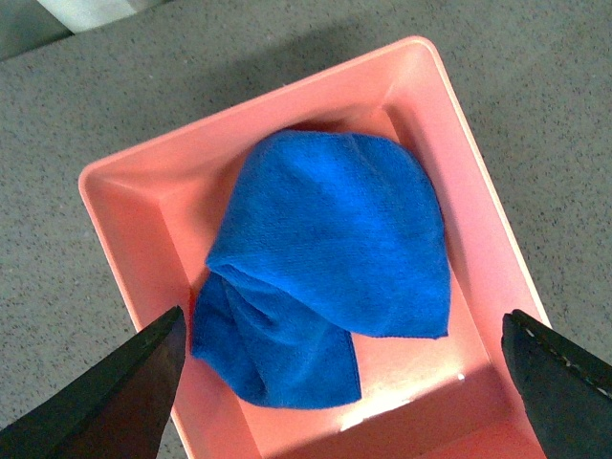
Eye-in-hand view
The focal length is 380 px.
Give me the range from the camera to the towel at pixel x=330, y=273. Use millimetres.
277 millimetres
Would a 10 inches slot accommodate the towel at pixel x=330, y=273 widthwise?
yep
